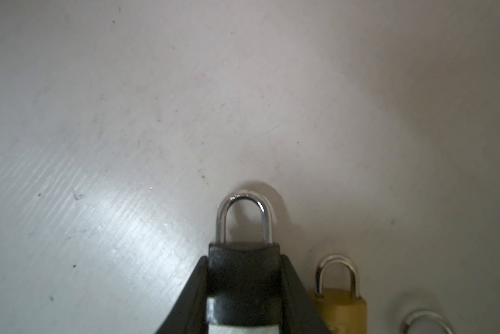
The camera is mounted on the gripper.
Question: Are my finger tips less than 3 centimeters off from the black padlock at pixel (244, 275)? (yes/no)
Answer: yes

